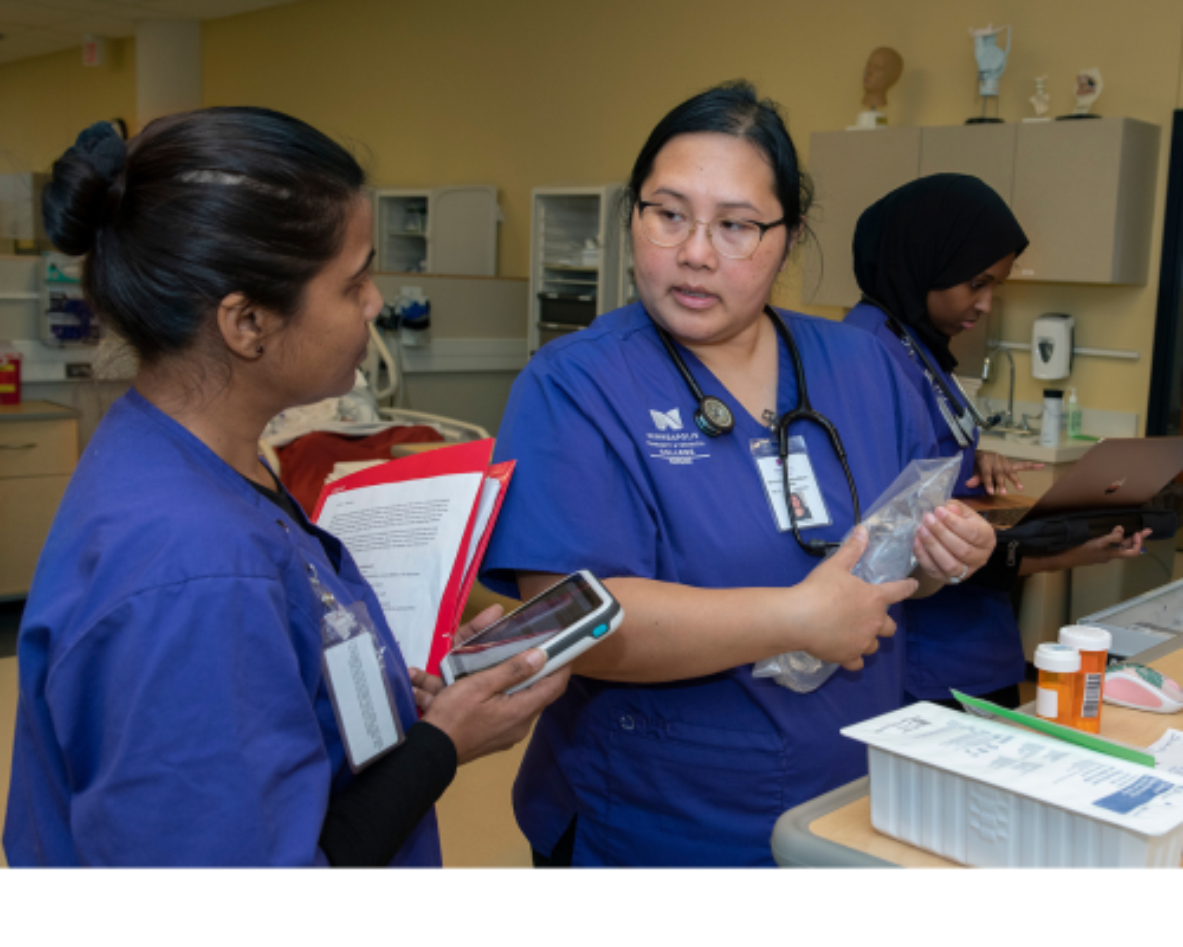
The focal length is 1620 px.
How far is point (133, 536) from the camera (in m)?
1.243
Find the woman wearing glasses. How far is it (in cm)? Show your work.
Position in the image: (706, 517)
Edges: (684, 858), (734, 84)
Span in the image = sqrt((734 - 684)**2 + (858 - 84)**2) = 776 px
Actual span ~ 82.5 cm
Distance from the camera = focal length * actual span / span in the image = 1620 * 82.5 / 776 = 172.2 cm
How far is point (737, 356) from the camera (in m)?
1.843
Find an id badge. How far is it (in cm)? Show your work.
Position in the image: (358, 683)
Edges: (311, 569), (377, 758)
Span in the image = sqrt((377 - 311)**2 + (758 - 569)**2) = 200 px
Actual span ~ 17.1 cm
Distance from the camera = focal length * actual span / span in the image = 1620 * 17.1 / 200 = 138.5 cm
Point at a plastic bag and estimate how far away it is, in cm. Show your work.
Position in the image: (876, 555)
Edges: (786, 685), (957, 455)
Span in the image = sqrt((957 - 786)**2 + (685 - 455)**2) = 287 px
Actual span ~ 31.3 cm
Distance from the camera = focal length * actual span / span in the image = 1620 * 31.3 / 287 = 176.7 cm
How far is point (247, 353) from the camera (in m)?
1.389
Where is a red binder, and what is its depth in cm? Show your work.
Position in the image: (417, 533)
Edges: (408, 661), (429, 451)
Span in the image = sqrt((429 - 408)**2 + (661 - 451)**2) = 211 px
Actual span ~ 21.8 cm
Distance from the camera = focal length * actual span / span in the image = 1620 * 21.8 / 211 = 167.4 cm
